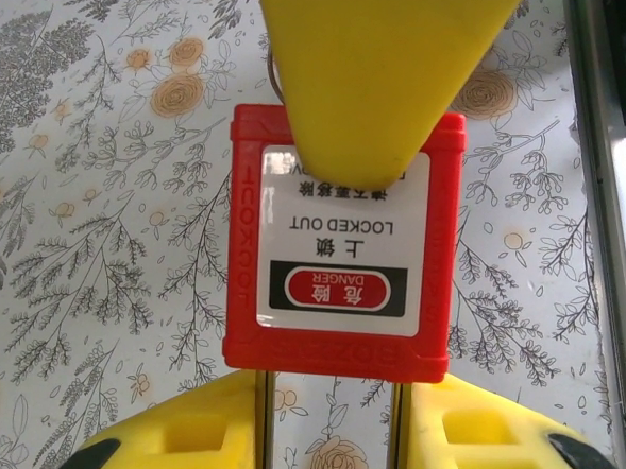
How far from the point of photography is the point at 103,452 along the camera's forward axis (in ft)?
0.202

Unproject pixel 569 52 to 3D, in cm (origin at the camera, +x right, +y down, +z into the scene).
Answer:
(15.6, -11.1, 24.6)

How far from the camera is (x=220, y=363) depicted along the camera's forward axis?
0.210 metres

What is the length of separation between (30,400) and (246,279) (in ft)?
0.725

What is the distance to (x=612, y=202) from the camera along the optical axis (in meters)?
0.205

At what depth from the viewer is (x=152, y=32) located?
32.7 centimetres

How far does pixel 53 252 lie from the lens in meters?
0.258

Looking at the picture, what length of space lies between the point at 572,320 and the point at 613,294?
24 millimetres

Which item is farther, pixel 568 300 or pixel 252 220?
pixel 568 300

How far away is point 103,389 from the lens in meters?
0.216

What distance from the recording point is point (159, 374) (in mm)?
213

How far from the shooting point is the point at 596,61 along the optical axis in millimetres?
240

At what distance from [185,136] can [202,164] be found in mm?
28

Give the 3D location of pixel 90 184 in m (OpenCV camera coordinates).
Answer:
(-0.146, -0.033, 0.275)

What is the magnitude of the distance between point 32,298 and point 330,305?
9.75 inches

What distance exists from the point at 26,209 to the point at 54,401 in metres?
0.131

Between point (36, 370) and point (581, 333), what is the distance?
27.8 cm

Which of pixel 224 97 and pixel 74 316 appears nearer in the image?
pixel 74 316

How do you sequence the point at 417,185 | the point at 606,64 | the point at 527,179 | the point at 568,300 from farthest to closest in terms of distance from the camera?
the point at 606,64 > the point at 527,179 > the point at 568,300 > the point at 417,185

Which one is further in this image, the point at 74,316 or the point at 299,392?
the point at 74,316

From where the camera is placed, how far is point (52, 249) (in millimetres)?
259

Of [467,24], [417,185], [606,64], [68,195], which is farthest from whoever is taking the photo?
[68,195]

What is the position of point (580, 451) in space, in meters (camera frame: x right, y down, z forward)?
(0.038, 0.031, 0.057)
